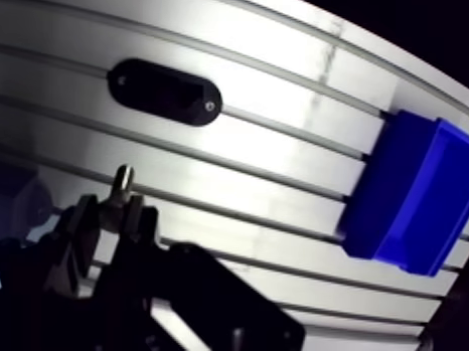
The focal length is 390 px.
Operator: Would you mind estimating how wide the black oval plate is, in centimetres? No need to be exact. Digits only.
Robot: 4
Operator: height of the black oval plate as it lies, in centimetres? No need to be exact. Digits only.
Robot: 2
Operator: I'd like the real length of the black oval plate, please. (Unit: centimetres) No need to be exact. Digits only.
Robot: 11
